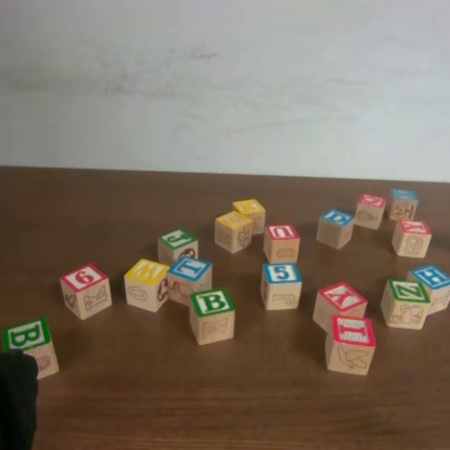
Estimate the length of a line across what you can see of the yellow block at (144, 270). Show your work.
Actual size ~ 3.2 cm
Opposite edges: (131, 267), (164, 276)
Size in the image = sqrt((164 - 131)**2 + (276 - 267)**2) = 34 px
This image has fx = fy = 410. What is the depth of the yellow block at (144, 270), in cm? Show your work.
Distance = focal length * actual size / size in the image = 410 * 3.2 / 34 = 38.6 cm
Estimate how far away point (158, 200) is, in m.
0.546
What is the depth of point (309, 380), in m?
0.303
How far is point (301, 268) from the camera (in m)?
0.427
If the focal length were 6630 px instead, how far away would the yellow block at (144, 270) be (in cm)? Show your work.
Distance = focal length * actual size / size in the image = 6630 * 3.2 / 34 = 624.0 cm
